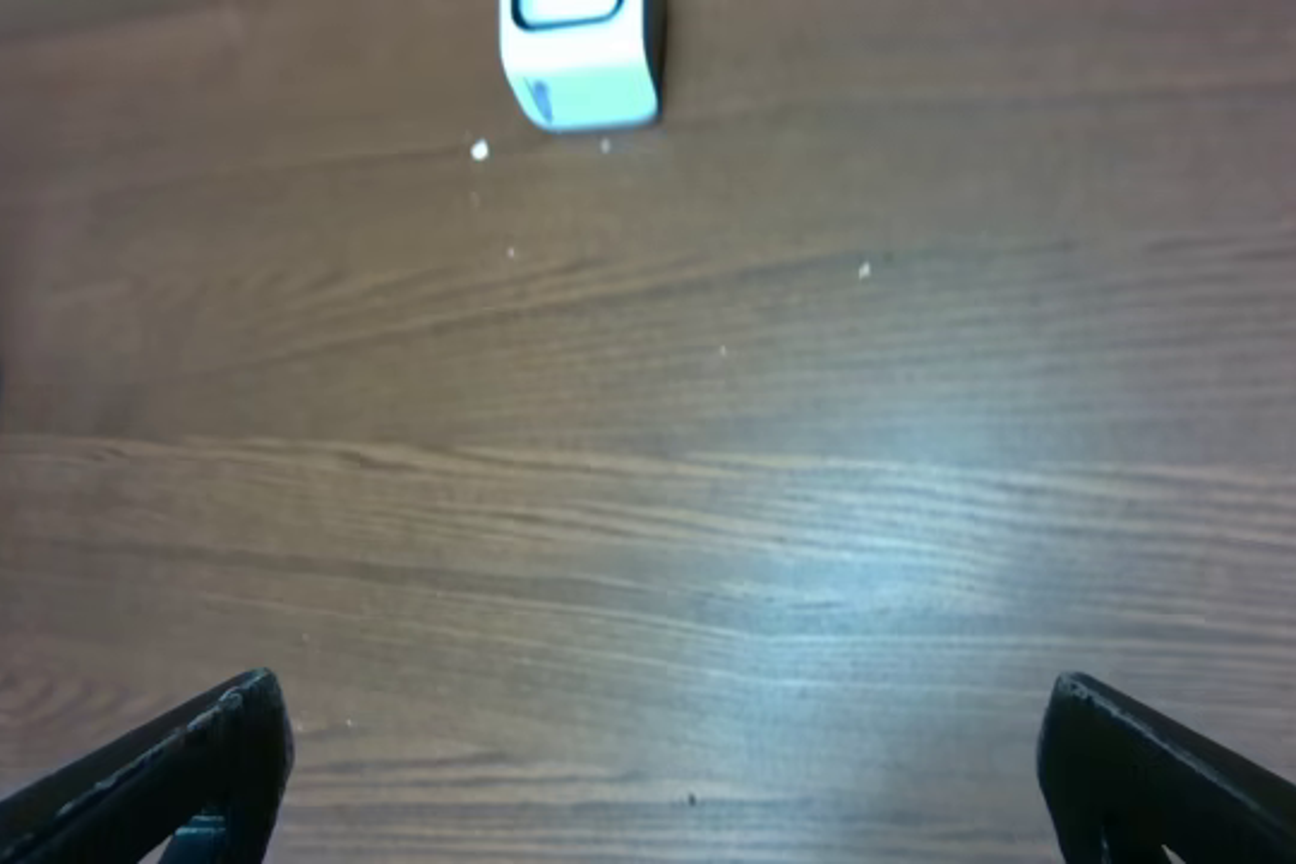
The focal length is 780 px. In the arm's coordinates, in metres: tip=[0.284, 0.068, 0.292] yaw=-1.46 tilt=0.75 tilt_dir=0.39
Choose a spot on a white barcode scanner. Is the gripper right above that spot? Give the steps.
White barcode scanner: pixel (579, 44)
Where the gripper would land: (818, 674)
Error right in the picture ≈ -0.115 m
Error up in the picture ≈ 0.346 m
Picture right, in the arm's axes = (cos(yaw), sin(yaw)) = (cos(-1.46), sin(-1.46)) = (0.111, -0.994)
Picture up, in the arm's axes = (-sin(yaw), cos(yaw)) = (0.994, 0.111)
Move = error right · picture right + error up · picture up = -0.115 · (0.111, -0.994) + 0.346 · (0.994, 0.111) = (0.331, 0.153) m
New position = tip + move = (0.284, 0.068) + (0.331, 0.153) = (0.615, 0.221) m
Length of the move = √(0.331² + 0.153²) = 0.365 m
Lined up (within 0.02 m)? 0.365 ≥ 0.02, so no
